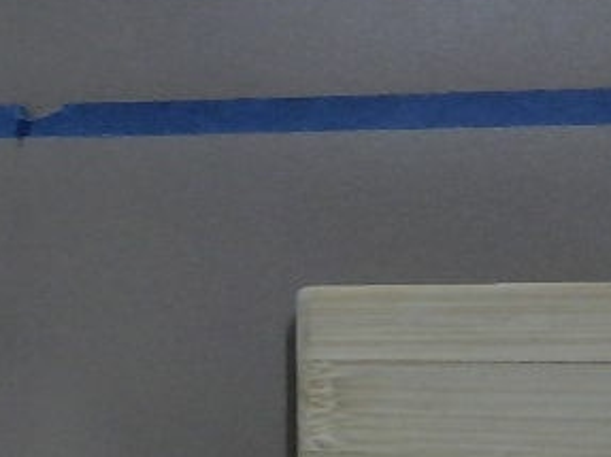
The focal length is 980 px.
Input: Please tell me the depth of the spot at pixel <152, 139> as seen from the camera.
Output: 11.0 in
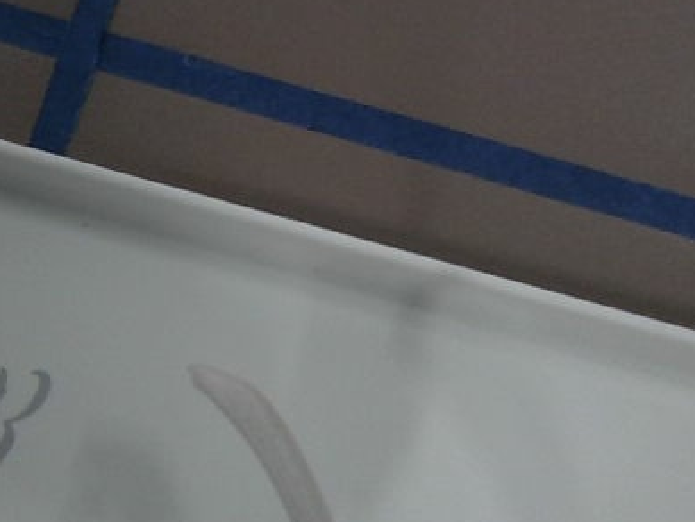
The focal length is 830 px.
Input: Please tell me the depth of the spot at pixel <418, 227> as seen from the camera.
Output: 8.0 in
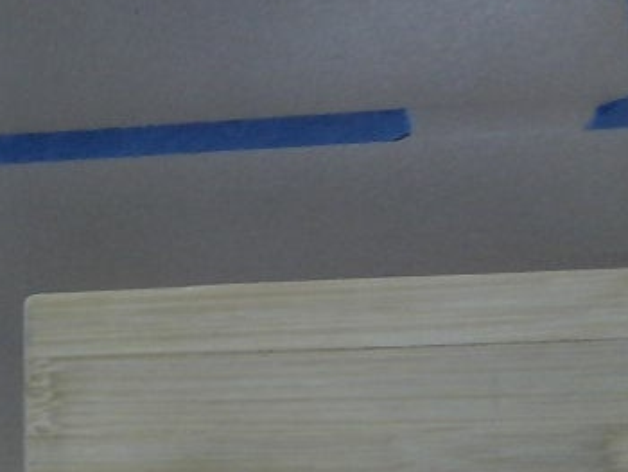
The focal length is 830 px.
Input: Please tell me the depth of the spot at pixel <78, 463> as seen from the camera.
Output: 9.1 in
